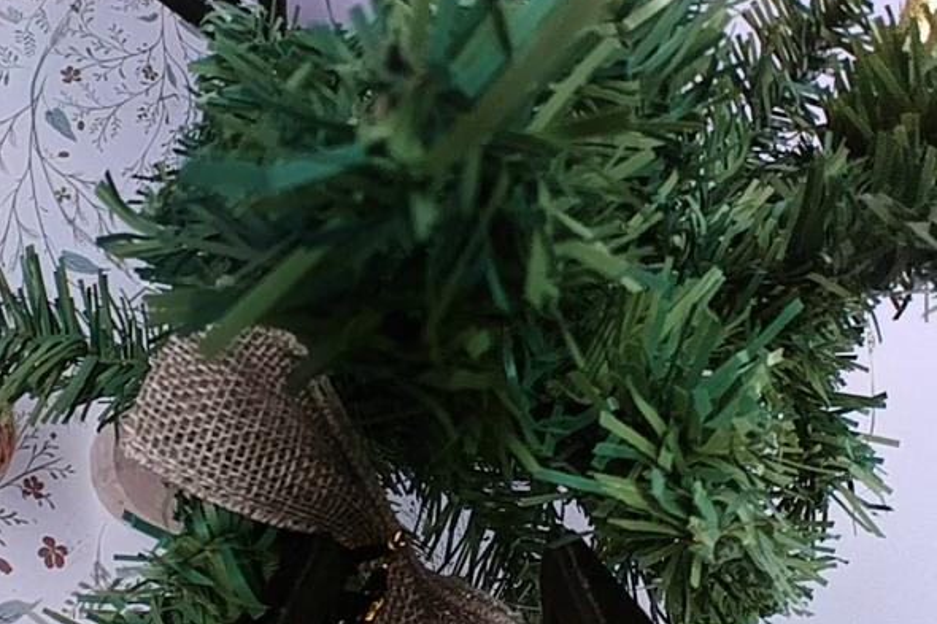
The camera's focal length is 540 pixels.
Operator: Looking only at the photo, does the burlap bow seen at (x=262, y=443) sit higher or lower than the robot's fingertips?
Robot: higher
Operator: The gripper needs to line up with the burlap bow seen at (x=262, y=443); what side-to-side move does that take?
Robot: 26 mm left
